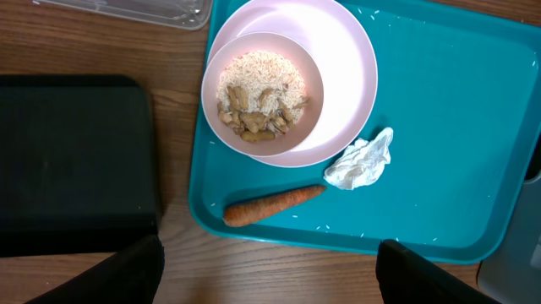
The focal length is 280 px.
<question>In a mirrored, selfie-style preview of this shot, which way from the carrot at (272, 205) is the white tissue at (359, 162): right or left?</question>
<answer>left</answer>
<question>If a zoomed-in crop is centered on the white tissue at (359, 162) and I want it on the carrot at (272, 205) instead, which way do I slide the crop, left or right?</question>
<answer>left</answer>
